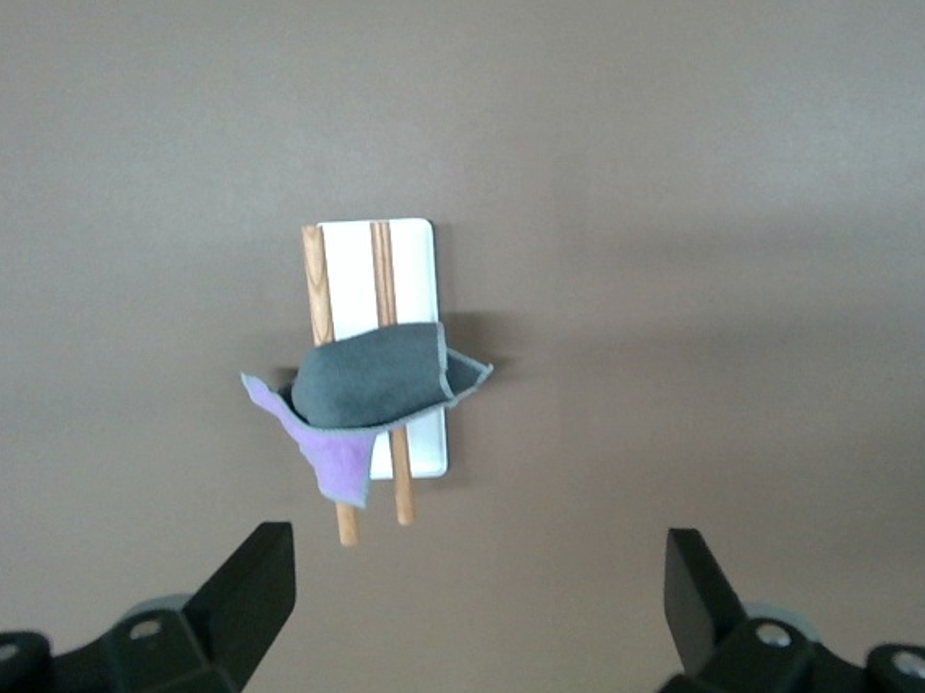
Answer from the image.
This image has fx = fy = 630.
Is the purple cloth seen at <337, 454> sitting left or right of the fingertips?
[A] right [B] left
[B]

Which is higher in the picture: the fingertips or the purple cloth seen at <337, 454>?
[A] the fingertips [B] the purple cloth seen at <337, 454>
[B]

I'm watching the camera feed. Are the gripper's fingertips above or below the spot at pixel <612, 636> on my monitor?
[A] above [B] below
[A]

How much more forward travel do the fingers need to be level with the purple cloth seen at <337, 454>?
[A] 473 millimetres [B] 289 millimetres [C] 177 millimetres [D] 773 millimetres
[B]

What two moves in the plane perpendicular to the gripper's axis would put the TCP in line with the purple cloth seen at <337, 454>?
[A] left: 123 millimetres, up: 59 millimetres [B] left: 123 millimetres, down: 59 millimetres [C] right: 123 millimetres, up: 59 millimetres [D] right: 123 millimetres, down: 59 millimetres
[B]

